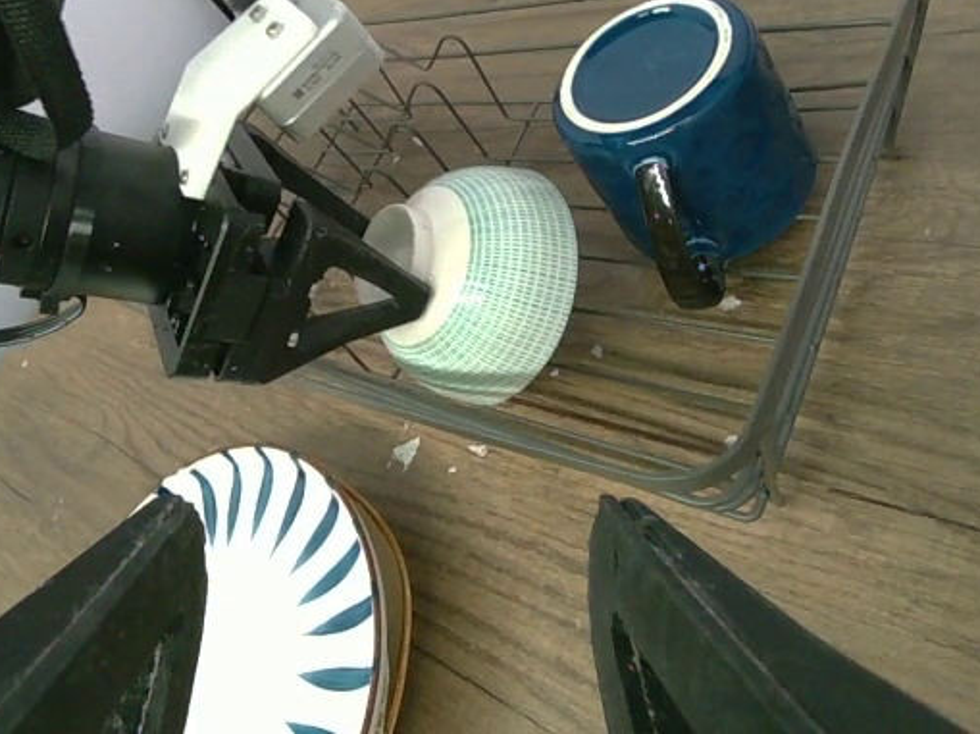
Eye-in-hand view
Q1. Where would you grab the mug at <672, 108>, its left or right side, to pull it in toward the middle of the image?
A1. left

Q2. If the rack at <661, 397> were pushed to the left in the image, would it end up nearer the photo's centre?
A2. yes

Q3. If you cut the picture in two and binned the half with the mug, which half, right or left, did you bin?
A3. right

Q4. To get the rack at <661, 397> out of the picture by the longest sideways route, do I slide it left or right?
A4. left

